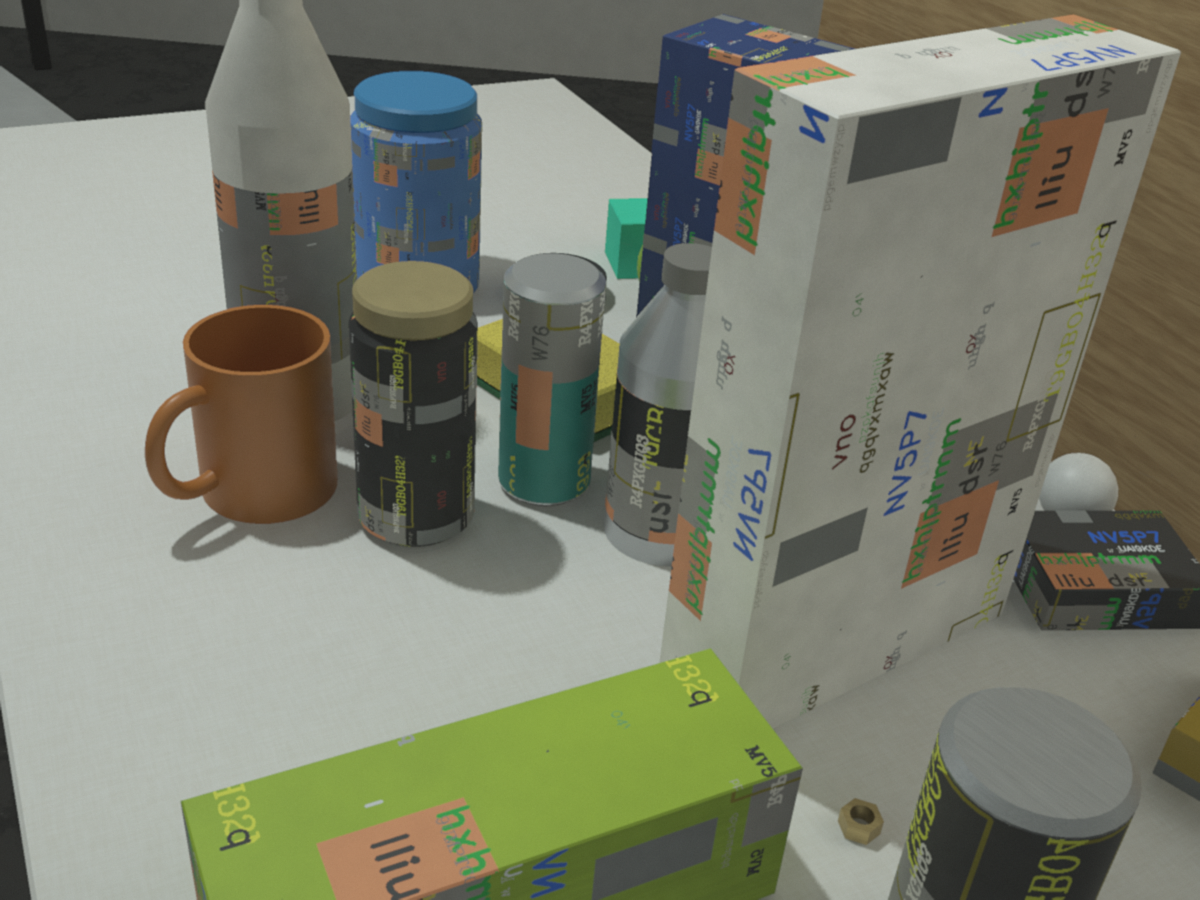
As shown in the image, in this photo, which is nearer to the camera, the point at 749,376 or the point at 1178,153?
the point at 749,376

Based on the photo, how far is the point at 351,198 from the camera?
0.730 meters

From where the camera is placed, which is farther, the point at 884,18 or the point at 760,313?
the point at 884,18

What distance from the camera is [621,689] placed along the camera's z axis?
1.666ft

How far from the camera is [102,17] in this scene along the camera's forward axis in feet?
12.374

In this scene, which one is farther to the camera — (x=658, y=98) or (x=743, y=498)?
(x=658, y=98)

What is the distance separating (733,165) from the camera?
469 millimetres

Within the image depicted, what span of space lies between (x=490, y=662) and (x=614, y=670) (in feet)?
0.195

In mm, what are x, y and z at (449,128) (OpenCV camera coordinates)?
(-97, -207, 838)

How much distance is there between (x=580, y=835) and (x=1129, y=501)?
2.943 feet

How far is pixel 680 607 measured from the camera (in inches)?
22.95

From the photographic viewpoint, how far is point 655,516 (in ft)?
2.212

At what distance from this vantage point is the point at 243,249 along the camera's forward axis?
2.342ft

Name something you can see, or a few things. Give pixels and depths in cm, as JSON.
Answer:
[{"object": "can", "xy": [549, 377], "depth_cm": 67.6}]

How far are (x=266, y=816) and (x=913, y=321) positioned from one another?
29.8 centimetres

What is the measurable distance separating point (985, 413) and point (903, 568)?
80 millimetres

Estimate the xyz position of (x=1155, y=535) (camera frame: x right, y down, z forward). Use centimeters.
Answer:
(29.8, 4.6, 69.7)

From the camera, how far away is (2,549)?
66.6 cm
